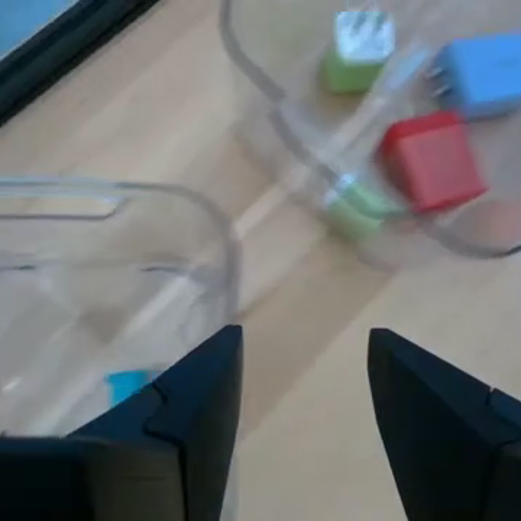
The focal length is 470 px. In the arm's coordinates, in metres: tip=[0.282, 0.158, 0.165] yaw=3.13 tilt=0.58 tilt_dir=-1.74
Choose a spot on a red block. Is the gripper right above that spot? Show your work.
Red block: pixel (427, 154)
Spot straight below the gripper: (249, 362)
Error right in the image ≈ 0.107 m
Error up in the image ≈ 0.124 m
Image right, in the arm's axes = (cos(yaw), sin(yaw)) = (cos(3.13), sin(3.13)) = (-1.000, 0.012)
Image up, in the arm's axes = (-sin(yaw), cos(yaw)) = (-0.012, -1.000)
Move = error right × image right + error up × image up = 0.107 × (-1.000, 0.012) + 0.124 × (-0.012, -1.000) = (-0.108, -0.123) m
Goal = tip + move = (0.282, 0.158) + (-0.108, -0.123) = (0.174, 0.035) m
Distance to move = √((-0.108)² + (-0.123)²) = 0.164 m
Lined up (within 0.02 m)? 0.164 ≥ 0.02, so no
